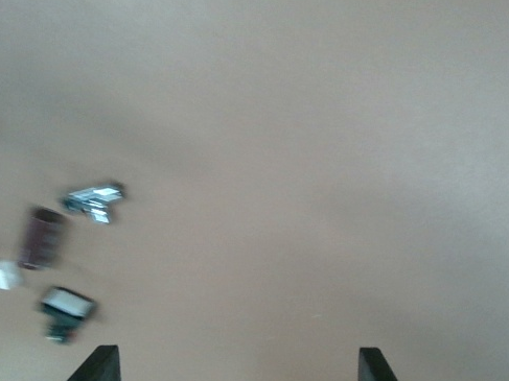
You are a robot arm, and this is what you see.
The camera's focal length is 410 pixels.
Q: Suppose the metal fitting gets nudged to the left in the picture; would it end up more centred?
A: no
Q: Does the metal fitting lie within pixel columns 0 to width / 2?
A: yes
